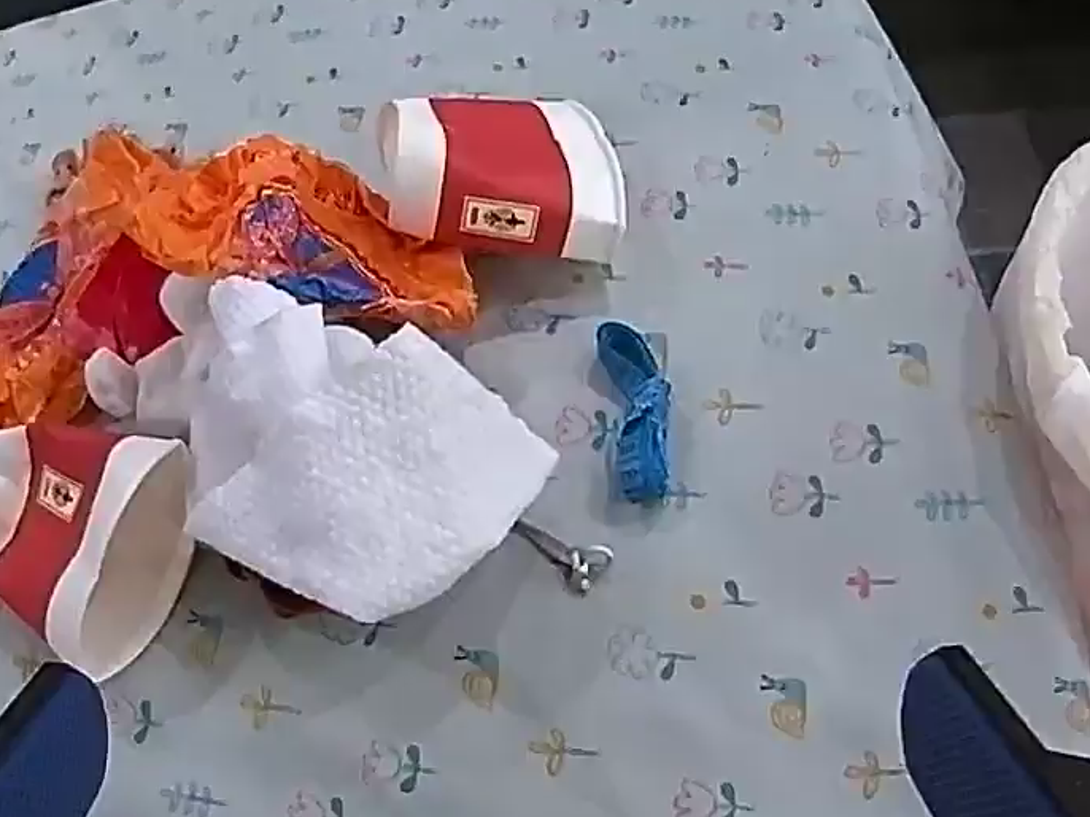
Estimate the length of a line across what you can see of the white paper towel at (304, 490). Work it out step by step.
Actual size ≈ 7.7 cm
Edges: (262, 576), (378, 343)
Size in pixels = √((378 − 262)² + (576 − 343)²) = 260 px
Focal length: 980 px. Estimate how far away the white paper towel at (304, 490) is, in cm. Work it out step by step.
Distance = focal length × actual size ÷ size in pixels = 980 × 7.7 ÷ 260 = 29.0 cm
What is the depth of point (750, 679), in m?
0.289
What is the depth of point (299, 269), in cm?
34.1
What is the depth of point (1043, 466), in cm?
30.4
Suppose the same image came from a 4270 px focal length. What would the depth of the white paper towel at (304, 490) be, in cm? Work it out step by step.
Distance = focal length × actual size ÷ size in pixels = 4270 × 7.7 ÷ 260 = 126.5 cm
